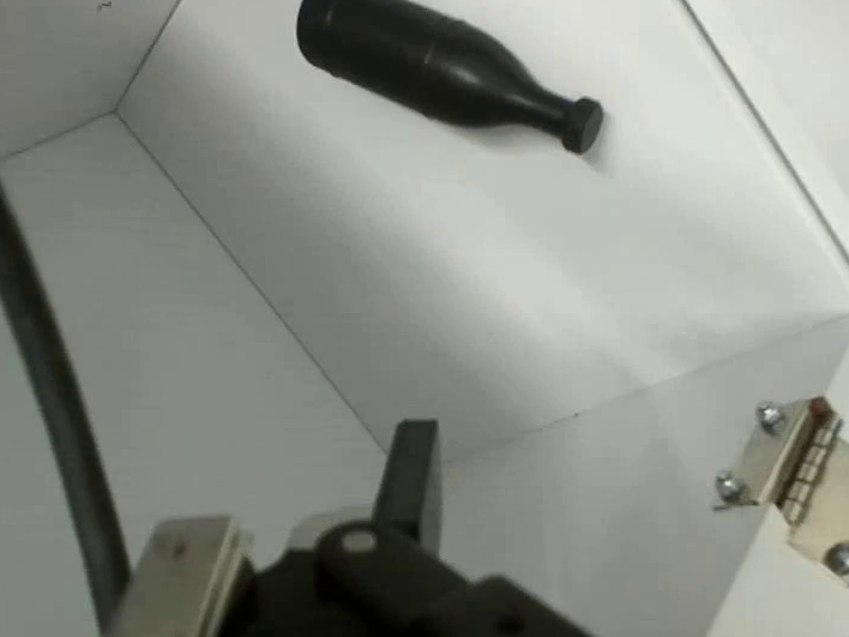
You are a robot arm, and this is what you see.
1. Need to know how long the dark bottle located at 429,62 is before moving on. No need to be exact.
0.11 m
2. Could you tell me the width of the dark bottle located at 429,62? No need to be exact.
0.03 m
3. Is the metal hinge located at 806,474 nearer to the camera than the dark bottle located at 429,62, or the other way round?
The metal hinge
